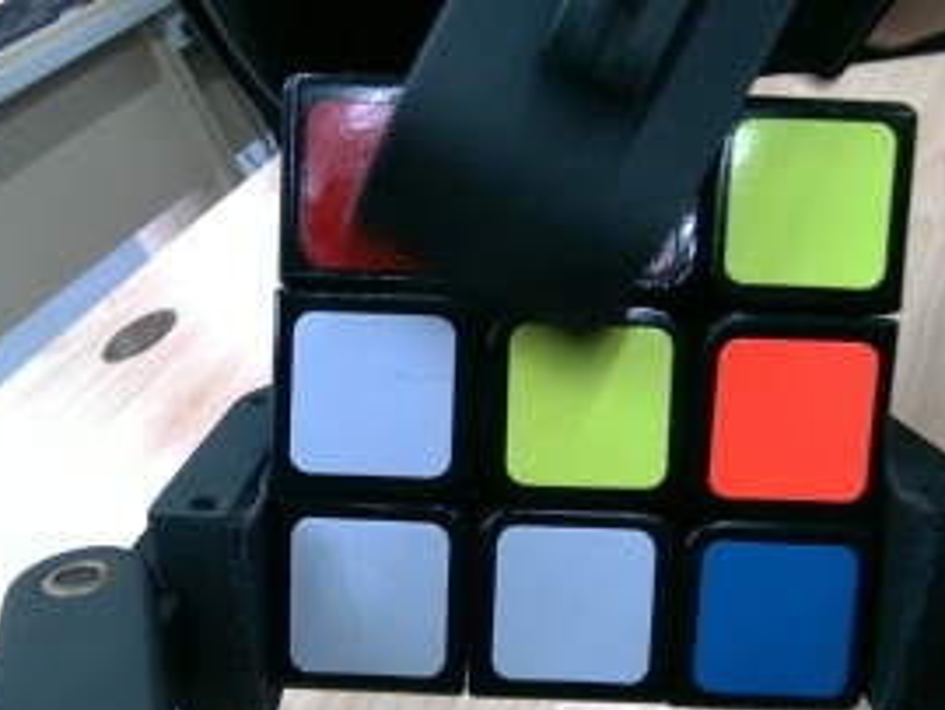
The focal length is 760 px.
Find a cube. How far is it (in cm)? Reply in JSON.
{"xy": [582, 473], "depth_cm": 7.9}
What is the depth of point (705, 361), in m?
0.077
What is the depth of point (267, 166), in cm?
60.7
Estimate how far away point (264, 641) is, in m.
0.080
